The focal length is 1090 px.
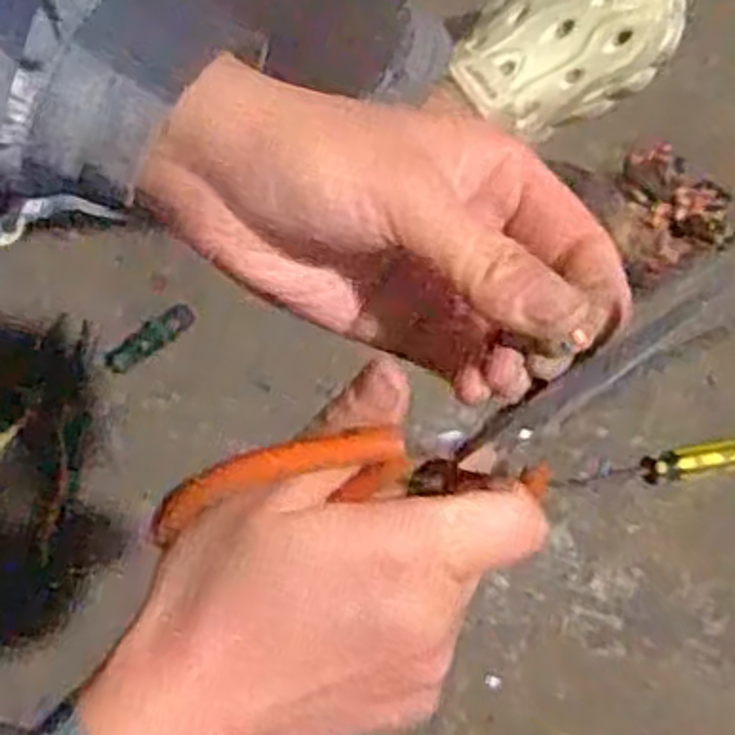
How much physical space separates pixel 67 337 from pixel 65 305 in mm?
25

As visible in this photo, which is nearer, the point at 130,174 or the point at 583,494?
the point at 130,174

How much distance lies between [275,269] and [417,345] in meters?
0.051

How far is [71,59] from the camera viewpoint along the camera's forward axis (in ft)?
1.022

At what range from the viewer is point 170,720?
0.321 metres

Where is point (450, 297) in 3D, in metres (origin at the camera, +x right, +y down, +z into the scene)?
(0.025, -0.021, 0.336)

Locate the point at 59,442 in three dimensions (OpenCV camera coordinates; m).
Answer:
(-0.226, 0.056, 0.792)

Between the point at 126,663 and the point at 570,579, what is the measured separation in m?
0.528

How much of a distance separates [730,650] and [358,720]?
21.07 inches

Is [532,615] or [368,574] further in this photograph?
[532,615]

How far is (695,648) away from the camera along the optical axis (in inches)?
31.67

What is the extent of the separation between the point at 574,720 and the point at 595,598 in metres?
0.081

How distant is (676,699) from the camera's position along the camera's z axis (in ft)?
2.598

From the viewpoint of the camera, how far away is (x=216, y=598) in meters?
0.325

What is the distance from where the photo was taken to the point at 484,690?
780 mm

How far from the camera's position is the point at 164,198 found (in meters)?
0.324

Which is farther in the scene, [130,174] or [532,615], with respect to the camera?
[532,615]

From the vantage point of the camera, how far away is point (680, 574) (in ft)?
2.678

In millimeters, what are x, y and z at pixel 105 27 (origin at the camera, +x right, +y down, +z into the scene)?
(-78, -101, 312)

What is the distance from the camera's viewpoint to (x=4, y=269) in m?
0.804

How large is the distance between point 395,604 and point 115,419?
20.29 inches
